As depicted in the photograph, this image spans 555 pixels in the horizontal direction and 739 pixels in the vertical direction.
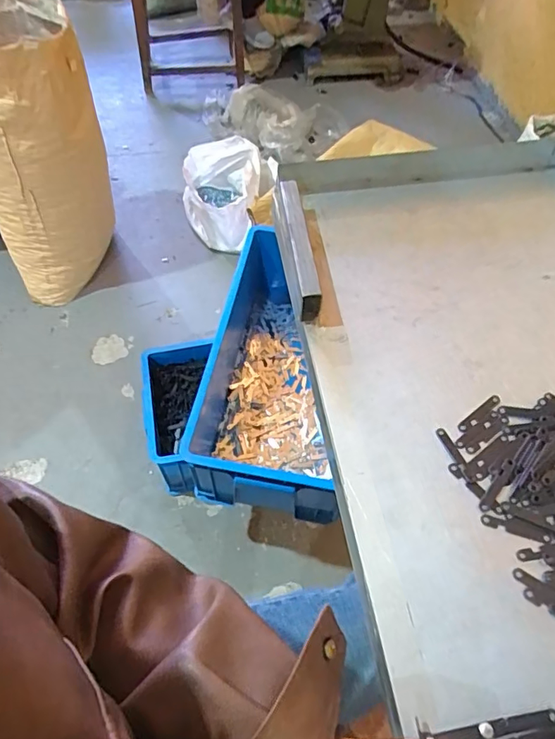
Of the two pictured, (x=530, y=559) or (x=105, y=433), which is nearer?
(x=530, y=559)

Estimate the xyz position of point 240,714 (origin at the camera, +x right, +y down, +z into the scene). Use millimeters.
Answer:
(-20, 187, 272)

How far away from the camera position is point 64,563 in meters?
0.298

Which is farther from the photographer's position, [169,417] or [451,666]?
[169,417]

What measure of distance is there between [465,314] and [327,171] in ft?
0.796

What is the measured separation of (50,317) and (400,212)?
1250 mm

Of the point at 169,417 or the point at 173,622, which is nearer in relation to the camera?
the point at 173,622

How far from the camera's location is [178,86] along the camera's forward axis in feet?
7.770

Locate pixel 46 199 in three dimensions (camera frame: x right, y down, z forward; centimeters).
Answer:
(-59.1, -43.6, 128.5)

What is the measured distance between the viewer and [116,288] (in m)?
1.599

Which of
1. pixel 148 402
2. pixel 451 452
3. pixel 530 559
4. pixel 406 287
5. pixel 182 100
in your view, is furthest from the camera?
pixel 182 100

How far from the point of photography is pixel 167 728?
0.277m

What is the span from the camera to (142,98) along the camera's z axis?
2.463 meters

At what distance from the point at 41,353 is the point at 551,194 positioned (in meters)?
1.330

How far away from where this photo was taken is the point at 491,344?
48.3cm

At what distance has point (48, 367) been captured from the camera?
1438 millimetres

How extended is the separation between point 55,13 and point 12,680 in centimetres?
143.3

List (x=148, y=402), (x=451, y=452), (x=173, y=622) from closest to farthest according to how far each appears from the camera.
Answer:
(x=173, y=622), (x=451, y=452), (x=148, y=402)

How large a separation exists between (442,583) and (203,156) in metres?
1.695

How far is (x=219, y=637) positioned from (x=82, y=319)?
54.36 inches

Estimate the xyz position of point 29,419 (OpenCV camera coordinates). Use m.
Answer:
(-0.707, 0.143, 1.430)

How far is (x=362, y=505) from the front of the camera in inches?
15.44

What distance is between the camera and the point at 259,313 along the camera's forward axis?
51.01 inches
